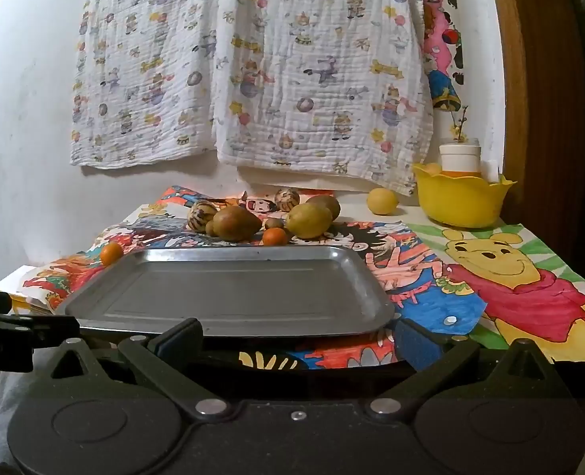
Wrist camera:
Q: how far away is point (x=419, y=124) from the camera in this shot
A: Around 55.3 centimetres.
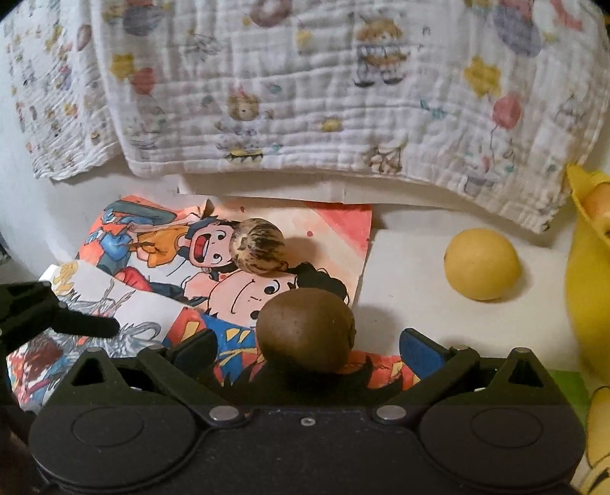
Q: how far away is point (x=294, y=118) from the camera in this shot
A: Around 21.4 centimetres.
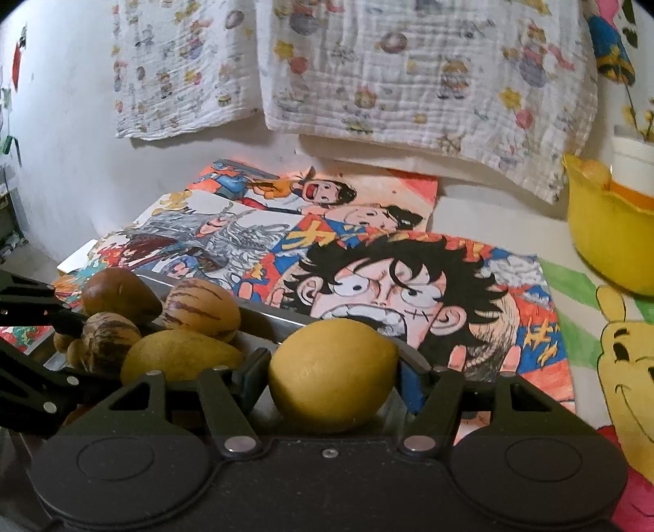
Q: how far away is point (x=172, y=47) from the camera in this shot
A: Around 41.7 centimetres.
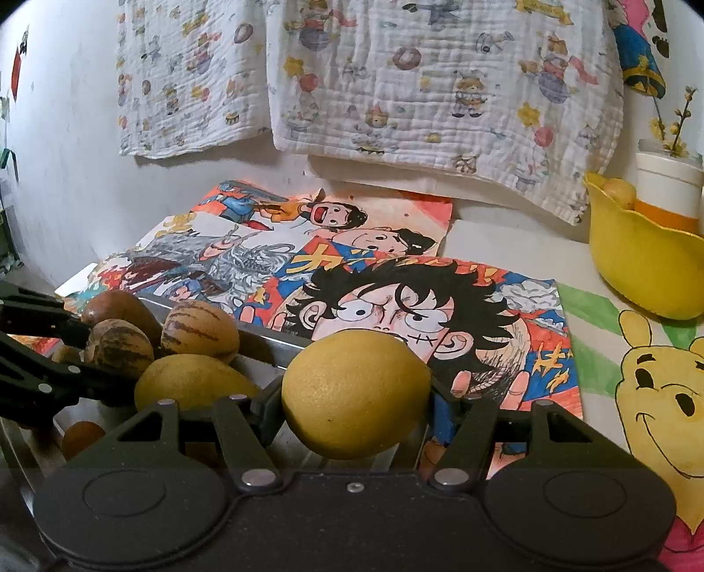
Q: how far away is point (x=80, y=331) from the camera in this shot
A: Around 16.1 centimetres.
